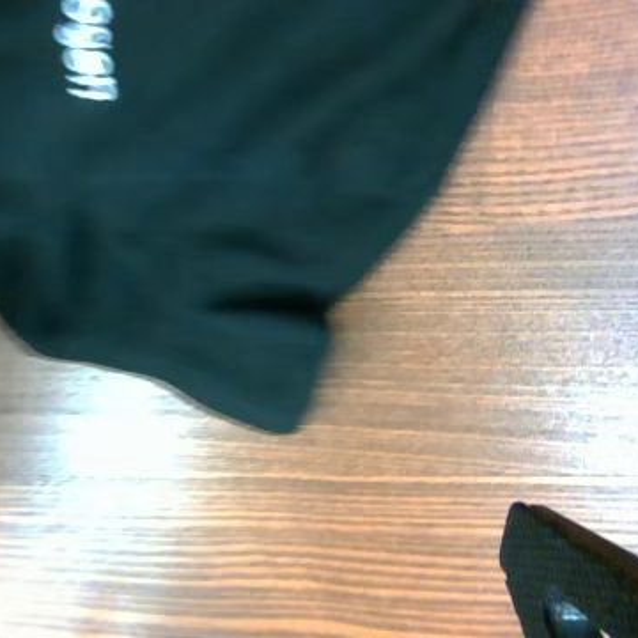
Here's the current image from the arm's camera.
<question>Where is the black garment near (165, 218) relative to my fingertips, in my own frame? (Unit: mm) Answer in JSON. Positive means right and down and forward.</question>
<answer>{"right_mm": -35, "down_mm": -8, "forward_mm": 168}</answer>
